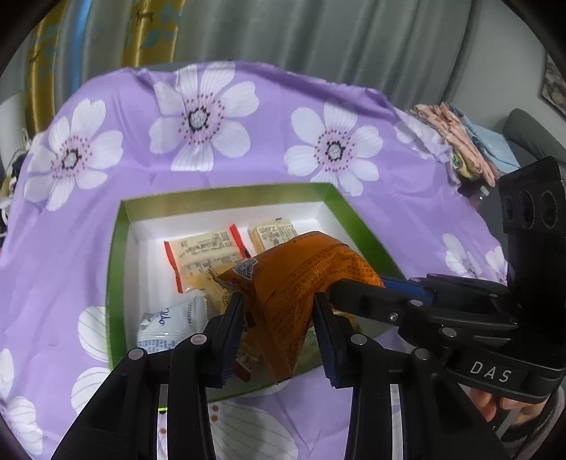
Question: Is the surface at x=127, y=143 or is the surface at x=345, y=329 the farther one from the camera?
A. the surface at x=345, y=329
B. the surface at x=127, y=143
Answer: B

Question: Between the surface at x=237, y=238 and the surface at x=283, y=323, which is further from where the shot was taken?
A. the surface at x=283, y=323
B. the surface at x=237, y=238
Answer: B

Question: How far does the surface at x=125, y=142 sit from the surface at x=418, y=301?
A. 88 cm
B. 49 cm
Answer: B

